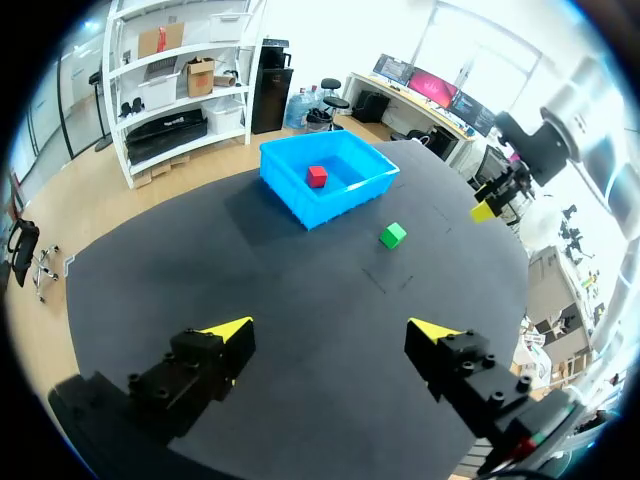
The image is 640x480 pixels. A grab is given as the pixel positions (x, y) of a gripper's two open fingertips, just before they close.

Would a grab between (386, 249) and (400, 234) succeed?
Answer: Yes

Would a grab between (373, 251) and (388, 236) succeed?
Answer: No

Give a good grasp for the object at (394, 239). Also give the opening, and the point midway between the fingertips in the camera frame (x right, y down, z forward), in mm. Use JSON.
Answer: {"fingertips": [[374, 230], [406, 247]], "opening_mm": 67, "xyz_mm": [108, -10, 361]}

